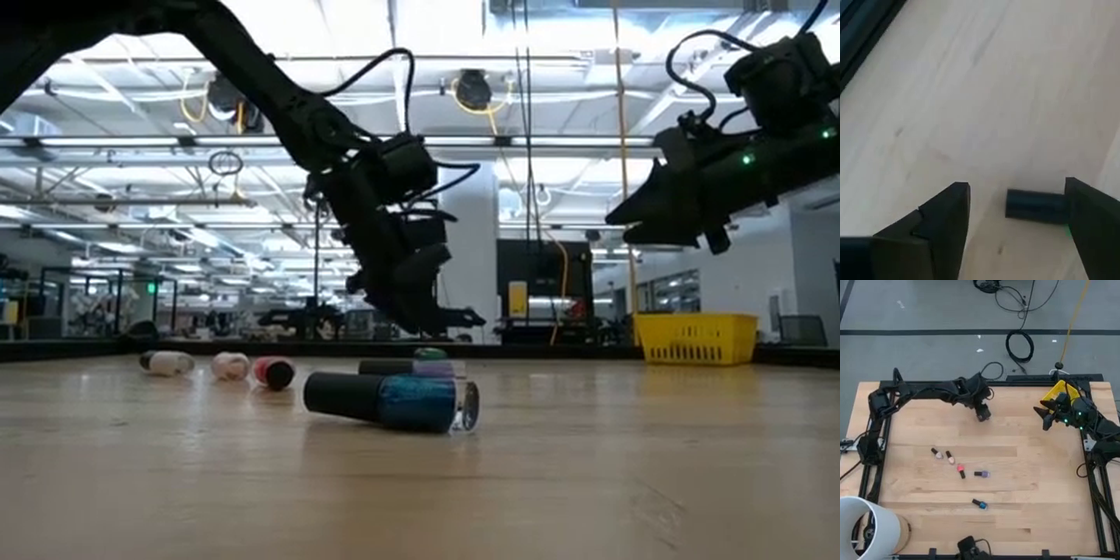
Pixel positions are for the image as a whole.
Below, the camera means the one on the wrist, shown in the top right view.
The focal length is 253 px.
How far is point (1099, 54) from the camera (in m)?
0.15
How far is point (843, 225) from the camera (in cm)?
13.5
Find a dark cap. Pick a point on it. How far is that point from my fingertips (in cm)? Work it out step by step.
Where the fingertips would meet: at (1016, 186), depth ≈ 11.0 cm
Dark cap: at (1034, 204), depth ≈ 12.8 cm
Ahead = object depth - fingertip depth = 12.8 - 11.0 = 1.8 cm
Right of the fingertips ≈ 1.1 cm
Down from the fingertips ≈ 1.2 cm
Straight-line distance = sqrt(ahead^2 + right^2 + down^2) = sqrt(1.8^2 + 1.1^2 + 1.2^2) = 2.4 cm
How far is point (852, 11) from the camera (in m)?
0.15
